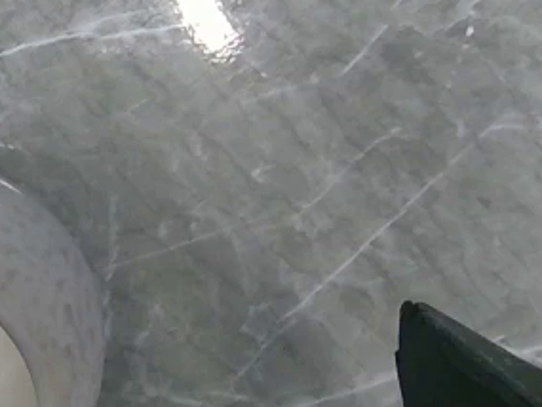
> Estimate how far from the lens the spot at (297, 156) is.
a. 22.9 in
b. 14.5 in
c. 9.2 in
c
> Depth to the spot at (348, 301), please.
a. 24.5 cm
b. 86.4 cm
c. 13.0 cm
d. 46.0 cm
a
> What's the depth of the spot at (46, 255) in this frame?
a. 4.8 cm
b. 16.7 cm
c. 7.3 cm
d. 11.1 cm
b
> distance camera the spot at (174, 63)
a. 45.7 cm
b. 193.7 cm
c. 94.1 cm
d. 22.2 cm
d
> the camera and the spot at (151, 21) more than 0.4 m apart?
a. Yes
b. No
b
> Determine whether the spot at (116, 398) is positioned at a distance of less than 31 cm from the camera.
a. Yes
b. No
a
